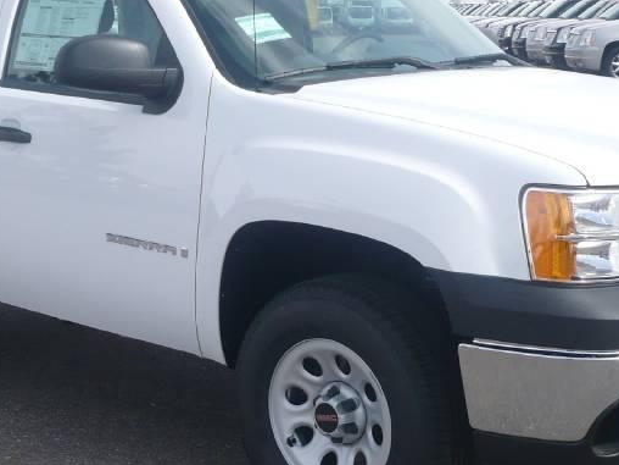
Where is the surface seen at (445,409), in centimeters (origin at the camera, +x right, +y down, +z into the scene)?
(40, 52, 385)

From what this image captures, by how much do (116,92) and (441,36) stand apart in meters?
1.34

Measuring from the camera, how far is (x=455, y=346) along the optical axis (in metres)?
3.90

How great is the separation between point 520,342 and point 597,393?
25cm

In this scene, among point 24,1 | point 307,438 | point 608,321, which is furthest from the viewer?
point 24,1

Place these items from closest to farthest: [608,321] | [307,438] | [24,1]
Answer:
[608,321] < [307,438] < [24,1]

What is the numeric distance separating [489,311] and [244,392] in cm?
100

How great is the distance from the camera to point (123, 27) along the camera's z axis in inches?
190

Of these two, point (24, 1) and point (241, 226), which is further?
point (24, 1)

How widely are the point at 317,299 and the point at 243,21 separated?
3.72 feet

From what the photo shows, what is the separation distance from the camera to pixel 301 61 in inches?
178

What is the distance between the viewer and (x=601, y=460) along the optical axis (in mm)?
3774

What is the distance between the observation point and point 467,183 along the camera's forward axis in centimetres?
370

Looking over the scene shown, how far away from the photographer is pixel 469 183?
146 inches

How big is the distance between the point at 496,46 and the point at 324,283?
1779 millimetres

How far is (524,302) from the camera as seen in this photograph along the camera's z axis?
11.8ft

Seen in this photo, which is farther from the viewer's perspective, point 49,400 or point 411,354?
point 49,400

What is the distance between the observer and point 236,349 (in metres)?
4.51

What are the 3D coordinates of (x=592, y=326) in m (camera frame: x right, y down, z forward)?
(0.77, 0.25, 3.56)

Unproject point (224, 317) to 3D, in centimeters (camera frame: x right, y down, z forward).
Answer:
(-29, 29, 440)

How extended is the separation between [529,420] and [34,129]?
2218mm

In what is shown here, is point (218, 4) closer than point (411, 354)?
No

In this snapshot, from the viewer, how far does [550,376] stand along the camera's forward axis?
143 inches
